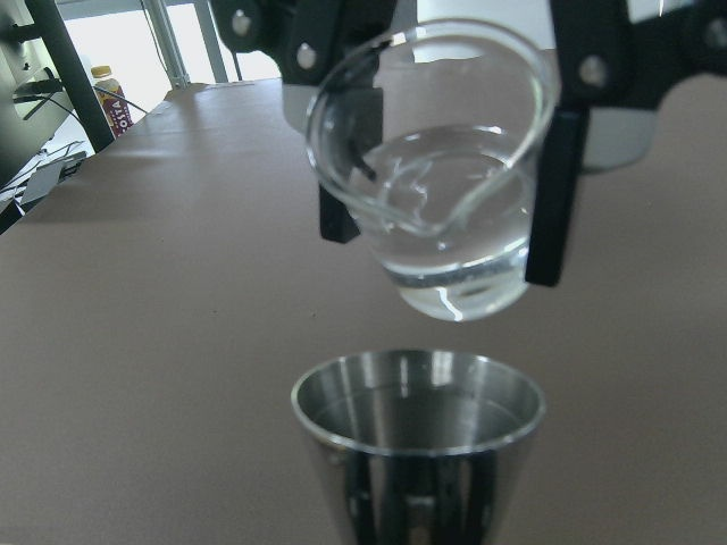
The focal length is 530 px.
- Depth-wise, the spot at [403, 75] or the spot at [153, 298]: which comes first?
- The spot at [403, 75].
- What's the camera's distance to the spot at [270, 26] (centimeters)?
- 14.0 centimetres.
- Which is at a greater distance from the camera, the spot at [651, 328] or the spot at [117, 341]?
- The spot at [117, 341].
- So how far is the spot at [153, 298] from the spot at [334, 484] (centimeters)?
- 44.3 centimetres.
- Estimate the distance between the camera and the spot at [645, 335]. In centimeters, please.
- 39.3 centimetres.
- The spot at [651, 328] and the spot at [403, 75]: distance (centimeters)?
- 34.5 centimetres.
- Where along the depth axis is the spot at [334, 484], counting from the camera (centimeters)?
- 11.8 centimetres.
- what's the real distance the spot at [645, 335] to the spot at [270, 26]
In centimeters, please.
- 36.2 centimetres.
